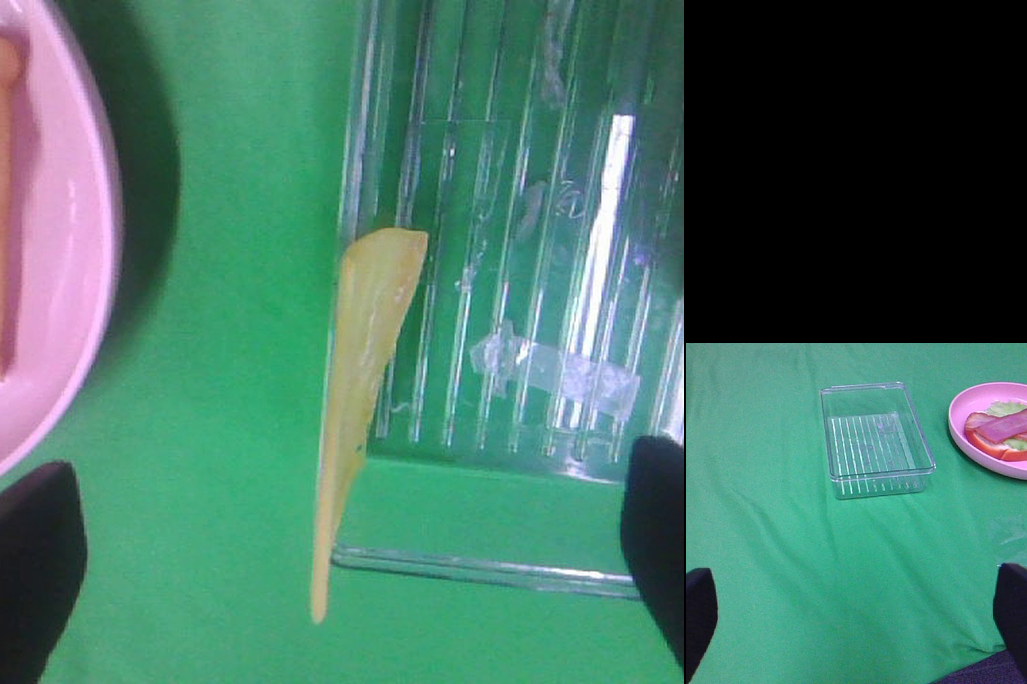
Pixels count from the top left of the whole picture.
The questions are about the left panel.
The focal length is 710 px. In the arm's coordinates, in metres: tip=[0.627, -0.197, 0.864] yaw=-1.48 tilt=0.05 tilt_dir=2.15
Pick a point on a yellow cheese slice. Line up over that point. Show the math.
Yellow cheese slice: pixel (359, 355)
Where the gripper would land: (345, 353)
Offset right in the picture ≈ 0.004 m
Offset up in the picture ≈ -0.003 m
Picture right, in the arm's axes = (cos(yaw), sin(yaw)) = (cos(-1.48), sin(-1.48)) = (0.091, -0.996)
Picture up, in the arm's axes = (-sin(yaw), cos(yaw)) = (0.996, 0.091)
Move = offset right × picture right + offset up × picture up = 0.004 × (0.091, -0.996) + (-0.003) × (0.996, 0.091) = (-0.003, -0.004) m
Target = tip + move = (0.627, -0.197) + (-0.003, -0.004) = (0.624, -0.201) m
Length of the move = √((-0.003)² + (-0.004)²) = 0.005 m
Lined up to begin with (within 0.02 m)? 0.005 < 0.02, so yes
